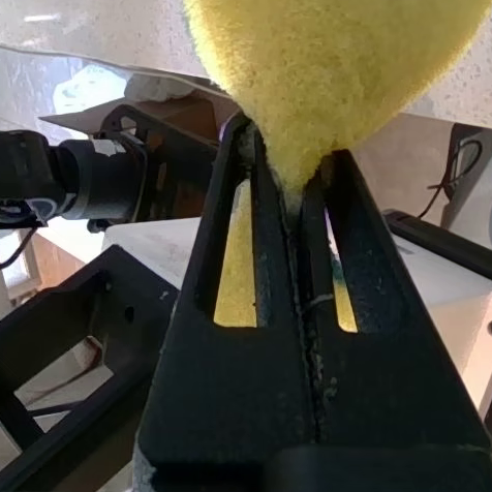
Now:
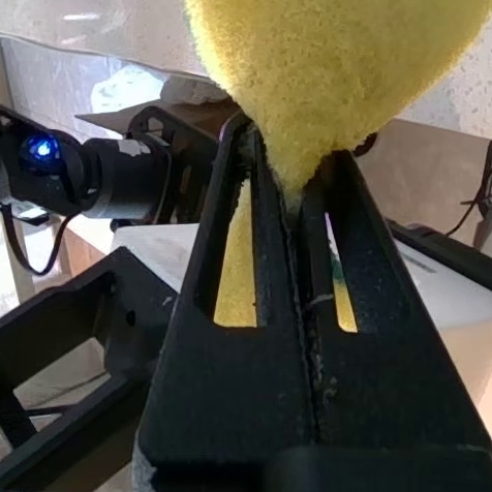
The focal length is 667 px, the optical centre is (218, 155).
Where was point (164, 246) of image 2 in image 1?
[155, 242]
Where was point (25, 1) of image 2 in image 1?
out of view
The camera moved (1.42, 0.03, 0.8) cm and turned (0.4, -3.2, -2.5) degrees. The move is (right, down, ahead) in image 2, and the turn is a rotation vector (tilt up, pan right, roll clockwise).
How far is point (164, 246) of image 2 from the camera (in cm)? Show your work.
Same point in image 1: (155, 242)
Lens distortion: small
With the camera's turn undone = (155, 242) rotated by (-0.4, 3.2, 2.5) degrees = (189, 244)
Parallax in x = 189 - 164 = 25 px
Pixels from centre = 189 - 218 = -29 px
Depth = (focal length * move right - pixels from centre * move ahead) / parallax = (667 * 1.42 - (-29) * 0.8) / 25 = (947.14 - (-23.2)) / 25 = 970.34 / 25 = 38.8 cm
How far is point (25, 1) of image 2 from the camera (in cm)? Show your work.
Same point in image 1: out of view, so can't triangulate
Depth by eye ≈ 94.6 cm
